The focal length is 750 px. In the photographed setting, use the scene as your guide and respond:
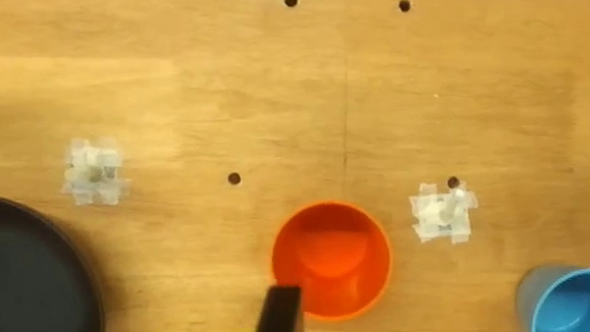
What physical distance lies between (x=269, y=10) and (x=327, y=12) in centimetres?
4.1

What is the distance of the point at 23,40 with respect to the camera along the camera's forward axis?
55.2 cm

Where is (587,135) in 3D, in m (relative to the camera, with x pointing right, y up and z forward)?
(0.214, 0.022, 0.534)

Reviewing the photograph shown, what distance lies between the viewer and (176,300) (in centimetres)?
55.6

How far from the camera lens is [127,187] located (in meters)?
0.554

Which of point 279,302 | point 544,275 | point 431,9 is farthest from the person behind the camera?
point 431,9

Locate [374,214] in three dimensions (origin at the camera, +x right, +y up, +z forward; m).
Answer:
(0.059, -0.036, 0.546)

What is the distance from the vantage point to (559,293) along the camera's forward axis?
1.781 feet

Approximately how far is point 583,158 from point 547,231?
60 millimetres

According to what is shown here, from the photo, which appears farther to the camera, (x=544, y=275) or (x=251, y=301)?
(x=251, y=301)

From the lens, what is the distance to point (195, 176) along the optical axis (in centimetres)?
55.1

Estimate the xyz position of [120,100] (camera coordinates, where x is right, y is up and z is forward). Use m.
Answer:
(-0.123, 0.046, 0.551)

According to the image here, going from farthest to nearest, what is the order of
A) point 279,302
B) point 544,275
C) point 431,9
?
point 431,9 → point 544,275 → point 279,302

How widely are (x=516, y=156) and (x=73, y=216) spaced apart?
1.066 feet

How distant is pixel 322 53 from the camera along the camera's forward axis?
1.774 ft

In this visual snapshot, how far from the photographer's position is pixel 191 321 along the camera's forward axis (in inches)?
21.93

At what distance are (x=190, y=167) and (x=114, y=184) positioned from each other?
0.056 metres

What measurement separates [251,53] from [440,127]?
14.6 cm

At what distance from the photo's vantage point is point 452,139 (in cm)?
54.0

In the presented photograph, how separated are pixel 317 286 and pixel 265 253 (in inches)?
1.80

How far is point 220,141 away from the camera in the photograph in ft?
1.800

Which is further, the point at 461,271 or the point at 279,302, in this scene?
the point at 461,271

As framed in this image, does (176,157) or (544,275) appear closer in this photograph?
(544,275)
